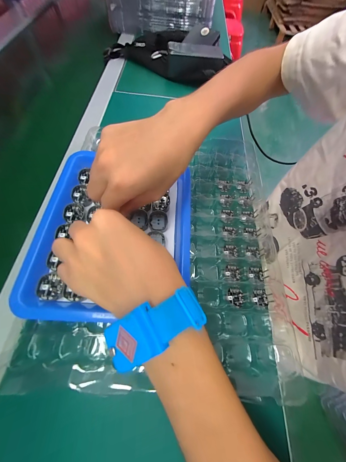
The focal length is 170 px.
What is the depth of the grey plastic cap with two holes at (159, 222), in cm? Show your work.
Opposite edges: (158, 210), (158, 231)
True size ≈ 2.7 cm
Size in pixels = 231 - 210 = 21 px
Depth = focal length · true size / size in pixels = 170 · 2.7 / 21 = 21.9 cm
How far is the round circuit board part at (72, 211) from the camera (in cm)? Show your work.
Opposite edges: (63, 214), (84, 214)
True size ≈ 2.8 cm
Size in pixels = 84 - 63 = 21 px
Depth = focal length · true size / size in pixels = 170 · 2.8 / 21 = 22.7 cm
